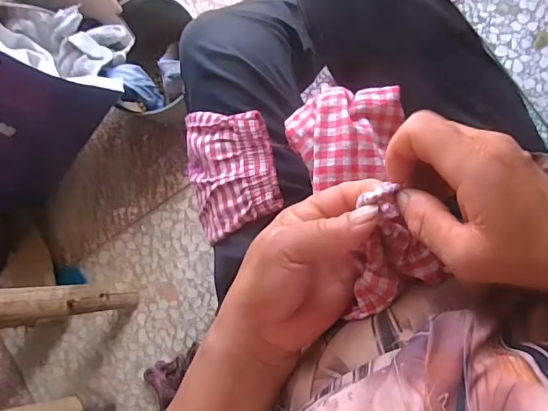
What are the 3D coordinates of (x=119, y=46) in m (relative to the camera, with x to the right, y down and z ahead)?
(-0.248, -0.262, 0.814)

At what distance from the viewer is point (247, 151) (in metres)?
0.451

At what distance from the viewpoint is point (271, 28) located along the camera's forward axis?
0.526 m

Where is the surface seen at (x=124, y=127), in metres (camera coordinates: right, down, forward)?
(-0.276, -0.147, 0.924)

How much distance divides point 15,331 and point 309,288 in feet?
2.756

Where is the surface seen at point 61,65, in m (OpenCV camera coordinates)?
(-0.320, -0.215, 0.770)

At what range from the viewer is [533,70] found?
2.403 feet

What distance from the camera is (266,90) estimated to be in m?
0.478

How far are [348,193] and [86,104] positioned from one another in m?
0.588

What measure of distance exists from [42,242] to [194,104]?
23.30 inches

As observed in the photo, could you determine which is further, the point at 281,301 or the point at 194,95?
the point at 194,95

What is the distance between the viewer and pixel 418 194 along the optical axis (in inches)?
9.48

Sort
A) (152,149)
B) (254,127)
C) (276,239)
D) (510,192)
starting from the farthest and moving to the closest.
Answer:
(152,149) > (254,127) > (276,239) > (510,192)

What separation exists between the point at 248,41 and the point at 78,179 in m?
0.565

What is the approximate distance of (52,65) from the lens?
768 mm

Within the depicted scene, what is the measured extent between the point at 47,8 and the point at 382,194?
698mm

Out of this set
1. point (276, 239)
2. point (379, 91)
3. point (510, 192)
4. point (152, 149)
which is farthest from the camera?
point (152, 149)

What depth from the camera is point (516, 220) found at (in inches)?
7.91

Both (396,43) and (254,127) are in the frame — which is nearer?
(396,43)

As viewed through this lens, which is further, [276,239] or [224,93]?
[224,93]

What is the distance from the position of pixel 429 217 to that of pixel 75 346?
0.830m

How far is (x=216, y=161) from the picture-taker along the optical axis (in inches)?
18.27

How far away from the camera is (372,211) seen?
24.9cm
